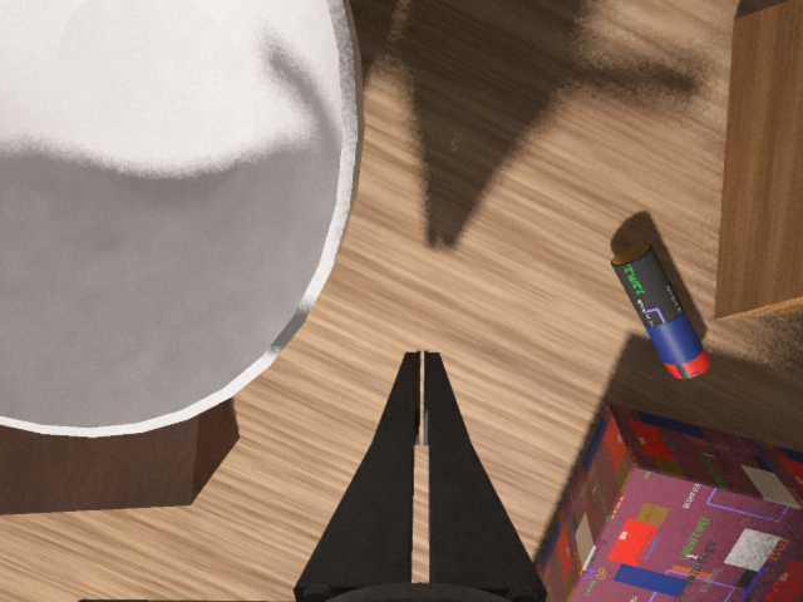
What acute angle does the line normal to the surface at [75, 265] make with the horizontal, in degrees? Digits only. 40
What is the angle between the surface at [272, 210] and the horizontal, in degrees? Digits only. 40
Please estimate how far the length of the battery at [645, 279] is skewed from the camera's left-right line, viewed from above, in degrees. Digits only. 56
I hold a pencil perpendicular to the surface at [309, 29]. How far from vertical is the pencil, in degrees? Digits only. 50
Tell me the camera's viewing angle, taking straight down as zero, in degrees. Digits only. 23
